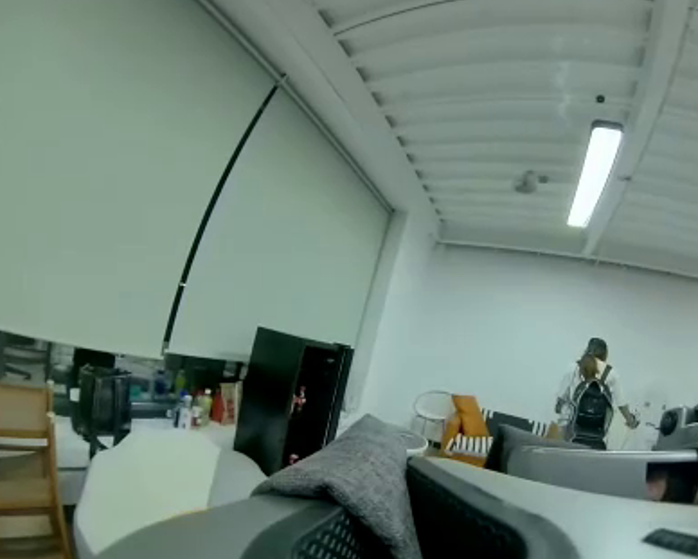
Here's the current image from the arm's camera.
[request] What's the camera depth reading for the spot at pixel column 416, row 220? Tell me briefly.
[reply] Around 3.04 meters.
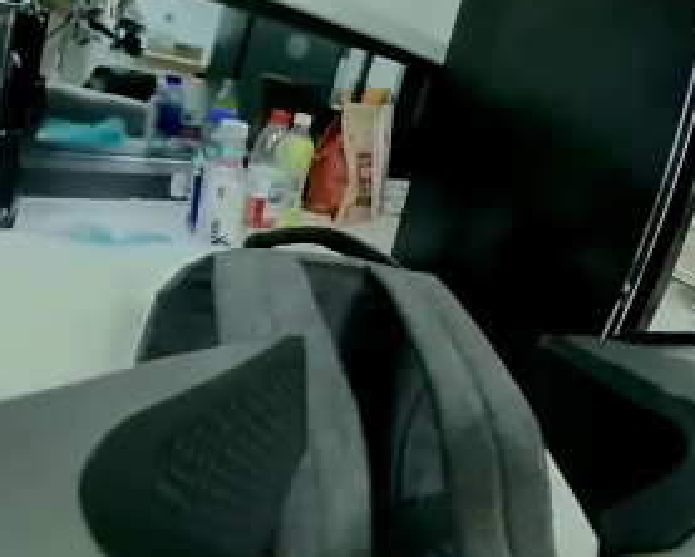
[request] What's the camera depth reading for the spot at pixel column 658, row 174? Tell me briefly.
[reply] Around 0.31 meters.
